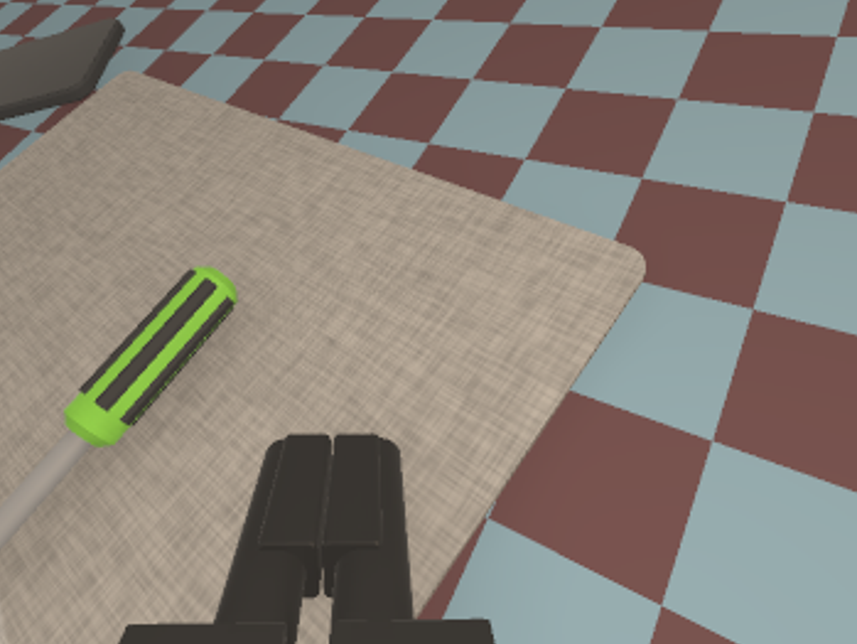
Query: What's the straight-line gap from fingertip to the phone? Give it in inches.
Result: 13.6
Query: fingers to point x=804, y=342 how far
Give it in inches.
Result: 4.7
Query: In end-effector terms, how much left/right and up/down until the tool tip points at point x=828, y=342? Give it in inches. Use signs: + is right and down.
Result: 4.8, -1.0
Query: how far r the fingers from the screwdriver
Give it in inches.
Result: 2.9
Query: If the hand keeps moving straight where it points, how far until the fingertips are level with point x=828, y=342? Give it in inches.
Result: 0.3
